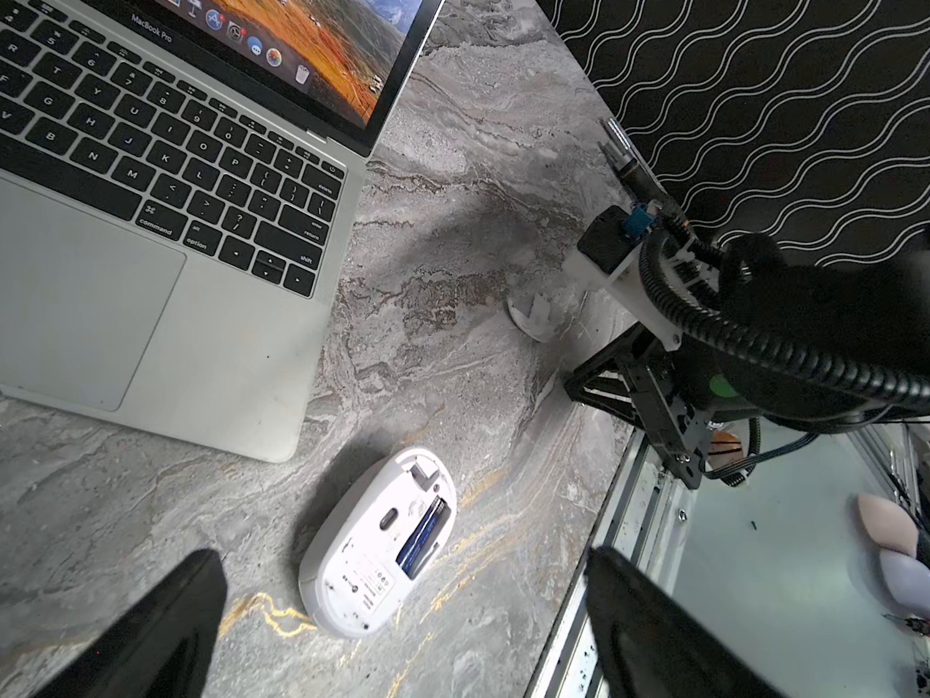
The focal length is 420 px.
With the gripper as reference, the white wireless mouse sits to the left.
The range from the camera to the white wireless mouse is 0.21 m.
